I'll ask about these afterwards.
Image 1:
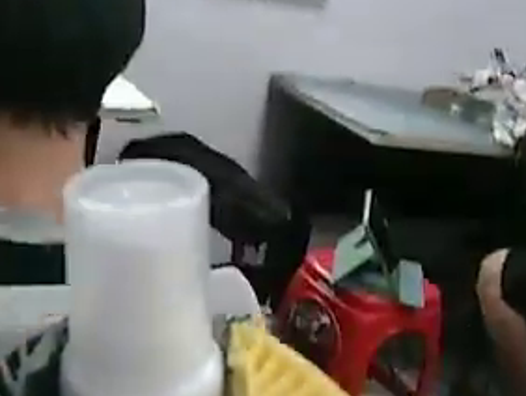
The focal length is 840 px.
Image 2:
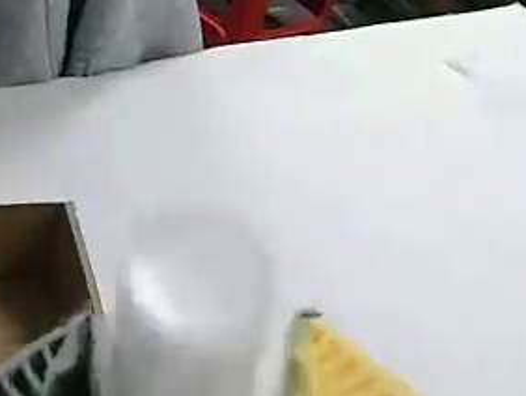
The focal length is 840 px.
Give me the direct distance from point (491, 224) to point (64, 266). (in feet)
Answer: 0.9
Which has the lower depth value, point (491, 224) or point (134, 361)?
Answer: point (134, 361)
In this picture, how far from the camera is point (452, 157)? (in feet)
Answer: 1.9
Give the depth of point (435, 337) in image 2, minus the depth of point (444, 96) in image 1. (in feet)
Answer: -7.0
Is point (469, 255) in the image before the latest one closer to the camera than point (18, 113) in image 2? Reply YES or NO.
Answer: NO
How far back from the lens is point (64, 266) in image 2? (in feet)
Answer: 1.3
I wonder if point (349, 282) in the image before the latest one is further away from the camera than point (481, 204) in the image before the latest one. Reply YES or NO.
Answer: NO
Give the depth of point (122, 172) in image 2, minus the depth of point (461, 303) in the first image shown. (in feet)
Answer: -6.0
